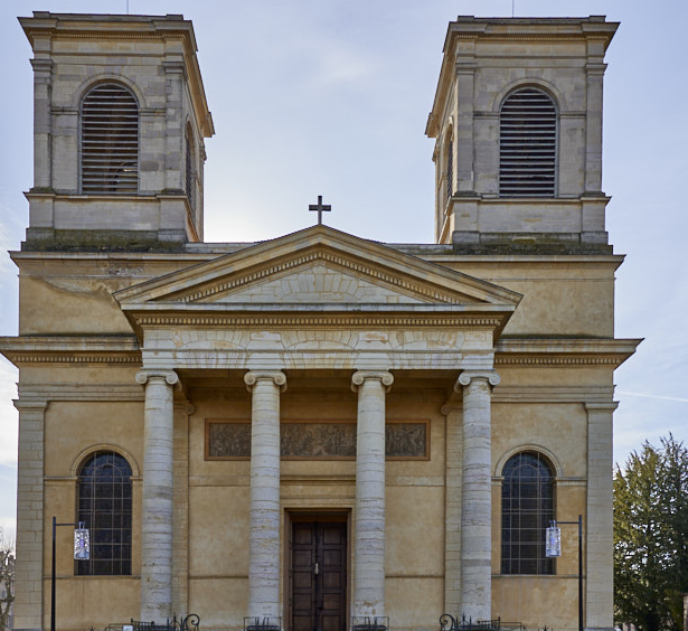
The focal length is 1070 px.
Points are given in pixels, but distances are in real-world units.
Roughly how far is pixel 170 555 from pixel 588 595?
11746 mm

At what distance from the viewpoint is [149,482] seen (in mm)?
25994

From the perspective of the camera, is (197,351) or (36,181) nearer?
(197,351)

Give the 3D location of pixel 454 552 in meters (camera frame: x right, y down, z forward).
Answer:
(3.04, 6.50, 29.28)

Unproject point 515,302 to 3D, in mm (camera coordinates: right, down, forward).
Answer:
(4204, -314, 26316)

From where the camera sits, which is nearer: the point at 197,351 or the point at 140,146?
the point at 197,351

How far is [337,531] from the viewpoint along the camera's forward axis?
99.1 ft

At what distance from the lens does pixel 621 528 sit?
4702 cm

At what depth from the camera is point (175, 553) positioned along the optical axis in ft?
95.5

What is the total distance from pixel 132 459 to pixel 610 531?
1354cm

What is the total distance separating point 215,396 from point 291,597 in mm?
6009

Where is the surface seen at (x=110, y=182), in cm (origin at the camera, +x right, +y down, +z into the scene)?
(-712, -403, 3253)

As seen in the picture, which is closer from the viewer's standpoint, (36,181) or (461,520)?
(461,520)

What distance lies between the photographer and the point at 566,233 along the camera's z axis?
32264 mm

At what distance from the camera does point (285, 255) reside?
2675cm

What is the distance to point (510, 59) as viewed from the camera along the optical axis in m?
33.2

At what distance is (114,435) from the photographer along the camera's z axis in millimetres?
29940

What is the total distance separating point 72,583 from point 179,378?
22.5 ft

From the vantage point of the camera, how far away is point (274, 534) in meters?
25.7

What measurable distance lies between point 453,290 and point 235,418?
754cm

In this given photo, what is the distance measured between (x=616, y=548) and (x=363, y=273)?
85.6 feet
